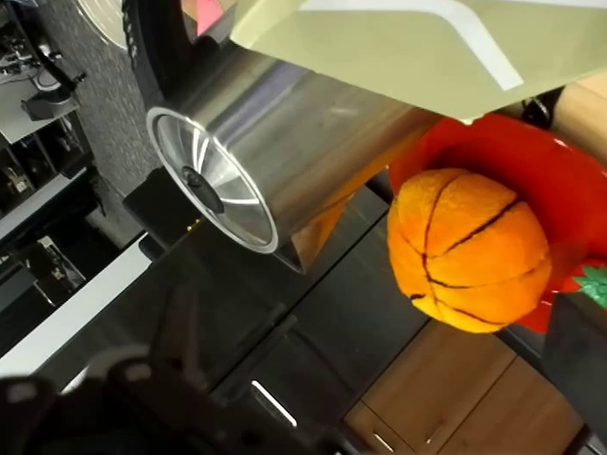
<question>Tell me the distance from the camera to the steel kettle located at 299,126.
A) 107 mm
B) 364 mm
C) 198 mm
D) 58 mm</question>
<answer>B) 364 mm</answer>
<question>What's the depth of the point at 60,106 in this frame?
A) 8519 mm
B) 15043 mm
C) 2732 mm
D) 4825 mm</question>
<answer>D) 4825 mm</answer>
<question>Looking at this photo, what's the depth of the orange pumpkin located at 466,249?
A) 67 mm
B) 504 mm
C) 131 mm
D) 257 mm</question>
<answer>B) 504 mm</answer>
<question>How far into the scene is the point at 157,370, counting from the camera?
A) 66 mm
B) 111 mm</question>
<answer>B) 111 mm</answer>
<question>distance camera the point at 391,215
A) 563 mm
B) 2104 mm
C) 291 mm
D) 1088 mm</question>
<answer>A) 563 mm</answer>
